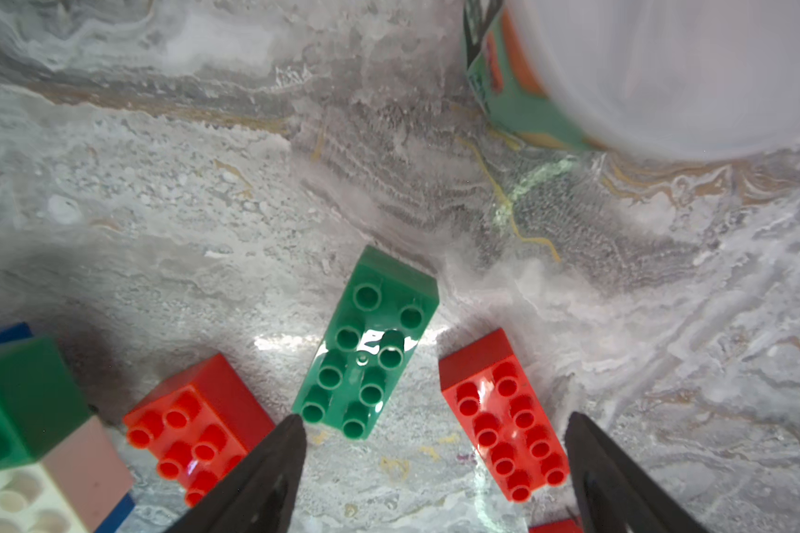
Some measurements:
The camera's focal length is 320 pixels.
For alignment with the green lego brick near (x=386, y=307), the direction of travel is left.
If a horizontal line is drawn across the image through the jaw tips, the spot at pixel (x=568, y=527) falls below it.
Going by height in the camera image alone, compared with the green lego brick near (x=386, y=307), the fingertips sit lower.
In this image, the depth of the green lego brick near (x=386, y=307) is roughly 11 centimetres.
